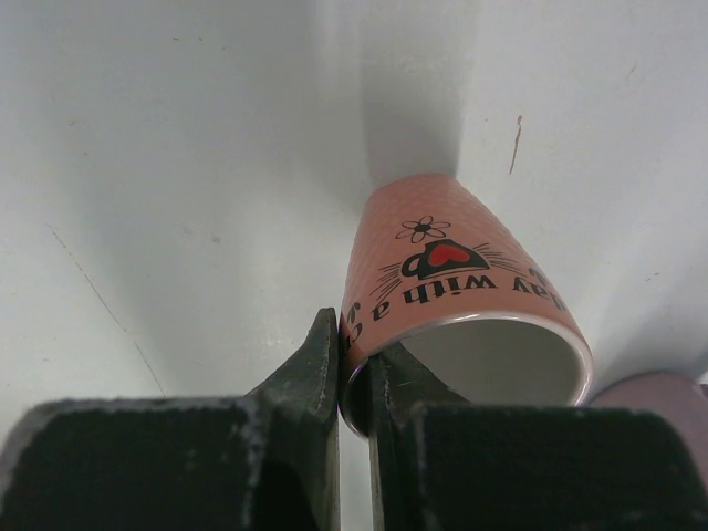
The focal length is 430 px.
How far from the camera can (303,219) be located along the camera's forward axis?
7.84 inches

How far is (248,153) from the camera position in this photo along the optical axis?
0.18 m

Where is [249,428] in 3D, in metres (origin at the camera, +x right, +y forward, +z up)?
(-0.008, 0.033, -0.013)

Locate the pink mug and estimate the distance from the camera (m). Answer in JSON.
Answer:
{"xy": [464, 277], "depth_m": 0.112}

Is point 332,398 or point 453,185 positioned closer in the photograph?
point 332,398

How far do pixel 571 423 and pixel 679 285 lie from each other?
270 mm

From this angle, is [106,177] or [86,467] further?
[106,177]

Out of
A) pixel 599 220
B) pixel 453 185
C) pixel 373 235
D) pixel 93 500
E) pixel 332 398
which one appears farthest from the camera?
pixel 599 220

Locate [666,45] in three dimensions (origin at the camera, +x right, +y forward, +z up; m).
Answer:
(0.123, 0.168, 0.084)

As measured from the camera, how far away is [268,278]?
0.711ft

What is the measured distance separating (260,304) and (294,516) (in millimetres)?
187

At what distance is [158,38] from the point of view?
153mm

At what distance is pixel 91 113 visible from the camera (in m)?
0.17

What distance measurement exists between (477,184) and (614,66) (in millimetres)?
69

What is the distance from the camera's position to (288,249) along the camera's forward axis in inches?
8.18

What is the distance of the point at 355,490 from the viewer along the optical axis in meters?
0.10

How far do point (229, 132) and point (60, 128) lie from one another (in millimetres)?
64

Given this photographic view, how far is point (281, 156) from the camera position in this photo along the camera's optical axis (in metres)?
0.18
